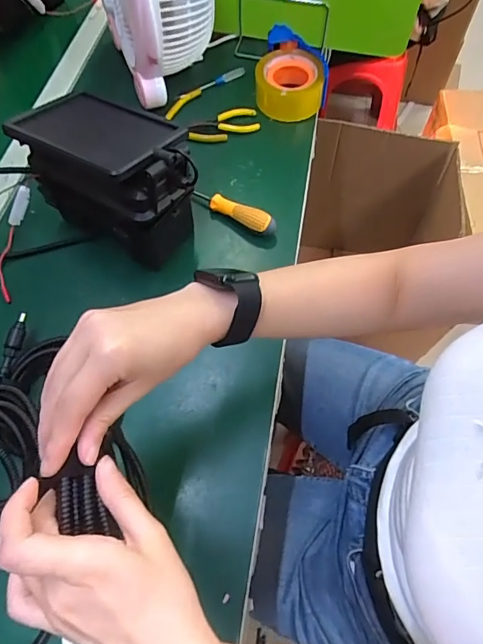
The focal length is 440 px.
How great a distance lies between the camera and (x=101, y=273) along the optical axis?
1.833ft

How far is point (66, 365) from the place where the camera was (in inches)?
10.85

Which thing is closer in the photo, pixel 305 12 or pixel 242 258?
pixel 242 258

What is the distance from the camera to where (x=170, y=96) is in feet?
2.248

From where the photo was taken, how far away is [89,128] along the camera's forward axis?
0.468 m

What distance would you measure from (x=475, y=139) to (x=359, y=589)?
1161 millimetres

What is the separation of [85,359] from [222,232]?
1.147 feet

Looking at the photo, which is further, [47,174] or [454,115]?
[454,115]

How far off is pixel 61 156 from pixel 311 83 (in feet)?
1.296

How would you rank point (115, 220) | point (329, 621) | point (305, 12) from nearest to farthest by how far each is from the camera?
point (115, 220), point (329, 621), point (305, 12)

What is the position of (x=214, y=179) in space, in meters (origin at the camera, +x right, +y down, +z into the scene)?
(-0.038, -0.200, 0.613)

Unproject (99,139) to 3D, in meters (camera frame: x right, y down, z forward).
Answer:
(-0.149, -0.191, 0.460)

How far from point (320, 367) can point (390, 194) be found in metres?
0.653

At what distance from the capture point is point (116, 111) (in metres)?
0.500

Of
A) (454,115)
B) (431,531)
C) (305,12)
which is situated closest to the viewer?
(431,531)

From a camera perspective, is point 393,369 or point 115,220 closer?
point 115,220

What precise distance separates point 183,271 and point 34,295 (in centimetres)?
18.1

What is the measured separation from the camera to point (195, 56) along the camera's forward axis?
2.144ft

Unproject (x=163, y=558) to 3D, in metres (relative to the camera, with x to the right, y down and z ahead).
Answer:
(-0.046, 0.138, 0.265)

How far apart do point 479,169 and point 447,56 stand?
0.420 m

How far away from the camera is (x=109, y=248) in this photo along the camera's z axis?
0.587 meters

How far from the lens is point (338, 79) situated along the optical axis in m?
1.182

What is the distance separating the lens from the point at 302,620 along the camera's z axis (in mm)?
536
